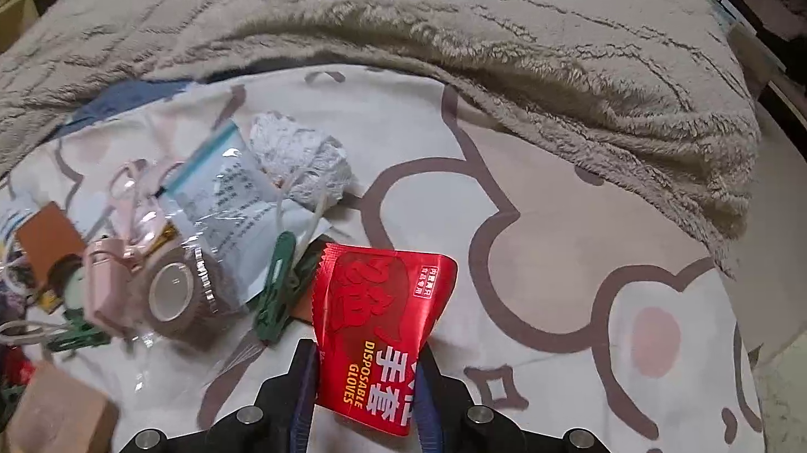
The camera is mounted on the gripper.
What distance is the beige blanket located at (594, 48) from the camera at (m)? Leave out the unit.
0.175
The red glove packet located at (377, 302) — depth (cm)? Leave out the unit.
11.5
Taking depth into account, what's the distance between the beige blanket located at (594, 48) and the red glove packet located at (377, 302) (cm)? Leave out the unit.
24.7
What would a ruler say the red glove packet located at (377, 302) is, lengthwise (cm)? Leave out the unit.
5.9
